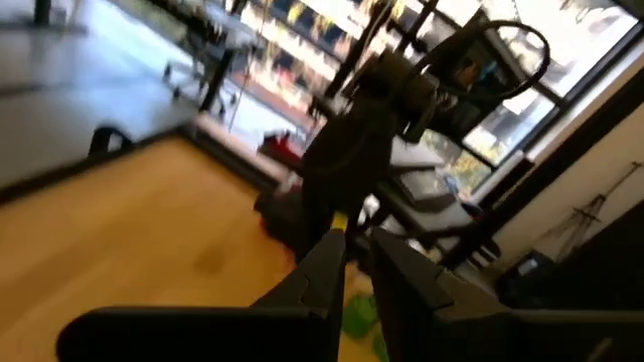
**Question:** Less than 1 inch between the lens and point (407, 250)?
(A) No
(B) Yes
**Answer:** (A)

**Question:** Depth of point (81, 195) from the viewer?
(A) 44.8 inches
(B) 9.6 inches
(C) 96.8 inches
(D) 20.7 inches
**Answer:** (D)

**Question:** How far is point (46, 191) from me, looking through this camera?
(A) 33.2 inches
(B) 11.6 inches
(C) 19.6 inches
(D) 56.2 inches
**Answer:** (C)

**Question:** Of point (36, 134) and point (114, 28), which has the smaller depth?
(A) point (114, 28)
(B) point (36, 134)
**Answer:** (B)

